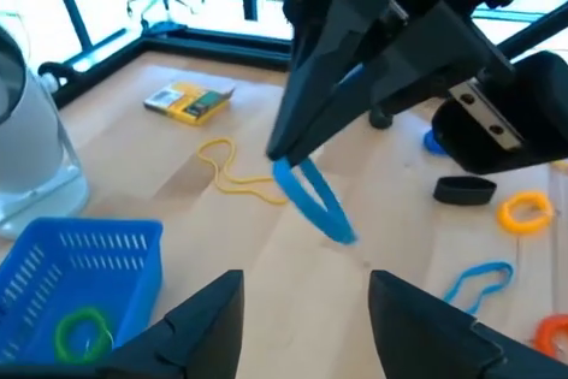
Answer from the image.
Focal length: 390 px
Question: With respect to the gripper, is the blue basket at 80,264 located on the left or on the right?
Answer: left

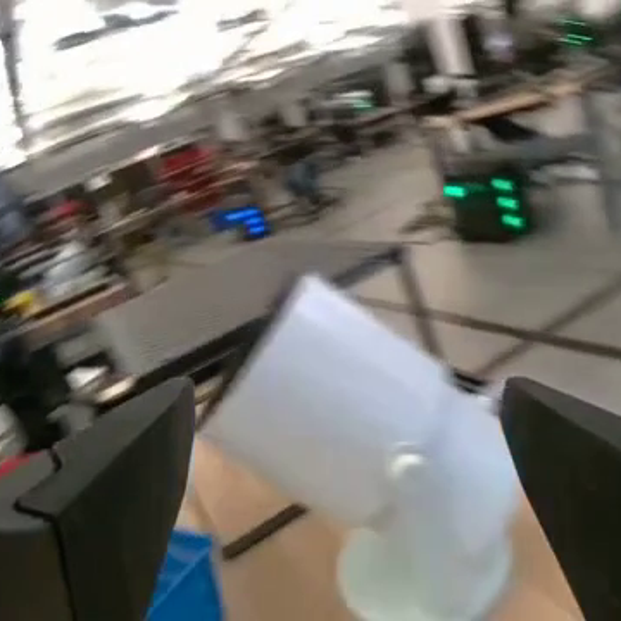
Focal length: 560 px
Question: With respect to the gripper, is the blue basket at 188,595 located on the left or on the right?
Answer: left

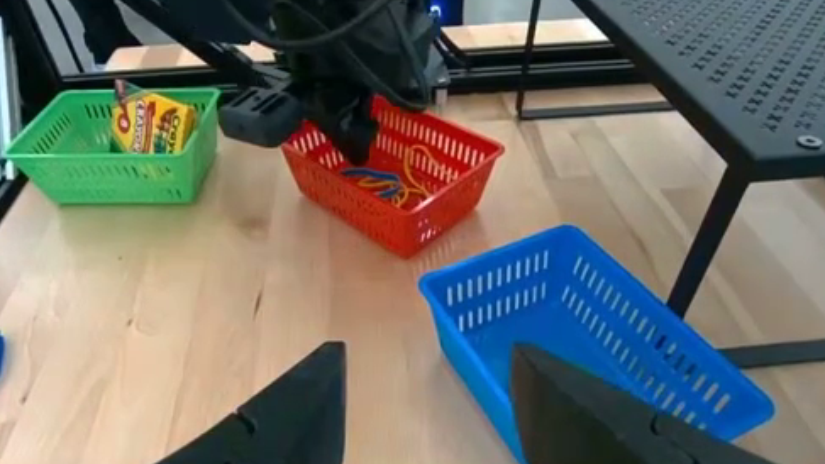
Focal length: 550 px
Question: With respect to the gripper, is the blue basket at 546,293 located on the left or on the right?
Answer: right

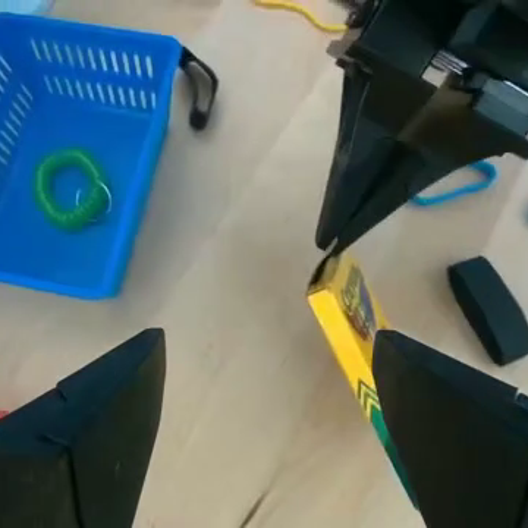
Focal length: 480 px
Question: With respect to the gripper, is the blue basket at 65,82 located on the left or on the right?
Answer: left

